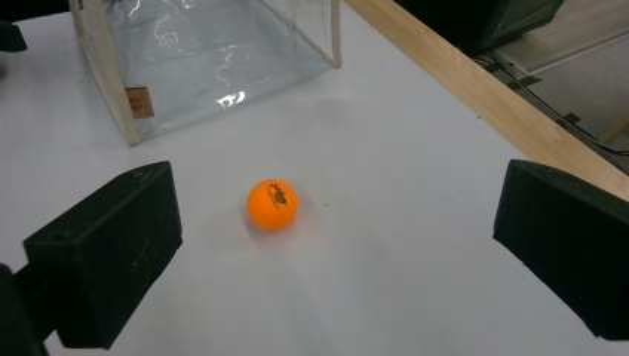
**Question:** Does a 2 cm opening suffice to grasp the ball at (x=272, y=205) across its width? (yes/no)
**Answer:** No

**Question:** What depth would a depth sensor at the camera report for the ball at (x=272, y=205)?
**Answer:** 23.8 cm

